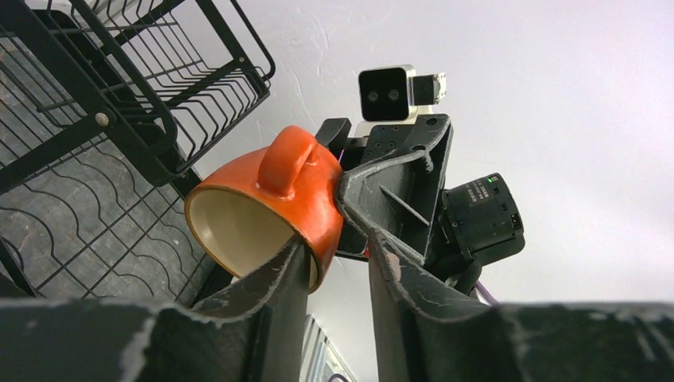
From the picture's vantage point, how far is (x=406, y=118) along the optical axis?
0.898ft

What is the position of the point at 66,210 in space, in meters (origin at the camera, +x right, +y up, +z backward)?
(-0.308, -0.021, -0.379)

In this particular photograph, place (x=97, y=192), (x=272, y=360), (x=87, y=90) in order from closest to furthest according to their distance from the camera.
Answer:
(x=272, y=360), (x=87, y=90), (x=97, y=192)

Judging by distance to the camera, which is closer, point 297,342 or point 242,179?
point 297,342

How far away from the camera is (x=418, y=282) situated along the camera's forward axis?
8.7cm

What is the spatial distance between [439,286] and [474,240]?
209mm

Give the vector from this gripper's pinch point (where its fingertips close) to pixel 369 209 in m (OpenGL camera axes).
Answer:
(0.015, 0.010, -0.013)

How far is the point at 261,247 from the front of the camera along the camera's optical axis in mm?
153

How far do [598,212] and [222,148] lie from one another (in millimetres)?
722

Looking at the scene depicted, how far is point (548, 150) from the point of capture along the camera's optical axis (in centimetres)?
60.2

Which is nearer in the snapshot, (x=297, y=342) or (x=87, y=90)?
(x=297, y=342)

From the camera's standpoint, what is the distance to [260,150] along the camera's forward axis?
0.14 metres

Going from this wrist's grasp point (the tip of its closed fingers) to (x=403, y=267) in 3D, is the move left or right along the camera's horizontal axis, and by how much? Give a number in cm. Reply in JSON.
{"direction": "right", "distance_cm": 1.9}

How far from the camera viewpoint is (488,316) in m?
0.03

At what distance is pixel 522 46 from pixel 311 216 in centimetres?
56.9

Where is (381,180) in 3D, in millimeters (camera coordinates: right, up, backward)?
(19, 6, -171)

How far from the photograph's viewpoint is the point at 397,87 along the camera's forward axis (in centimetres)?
26.8

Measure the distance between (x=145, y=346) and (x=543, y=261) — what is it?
0.79 metres

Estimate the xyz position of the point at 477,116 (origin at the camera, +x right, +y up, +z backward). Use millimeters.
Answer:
(234, 131, -595)

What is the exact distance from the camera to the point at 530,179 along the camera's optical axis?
62.6 cm

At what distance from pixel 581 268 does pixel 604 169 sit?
21.0 cm

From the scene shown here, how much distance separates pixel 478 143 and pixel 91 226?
23.28 inches

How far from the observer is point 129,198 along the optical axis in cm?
45.9

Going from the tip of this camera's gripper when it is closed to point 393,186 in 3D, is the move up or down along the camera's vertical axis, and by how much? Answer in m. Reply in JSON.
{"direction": "up", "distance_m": 0.022}

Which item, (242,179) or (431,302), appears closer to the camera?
(431,302)

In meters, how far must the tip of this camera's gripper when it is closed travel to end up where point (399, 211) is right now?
0.05

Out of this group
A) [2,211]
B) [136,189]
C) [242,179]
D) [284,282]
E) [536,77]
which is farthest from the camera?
[536,77]
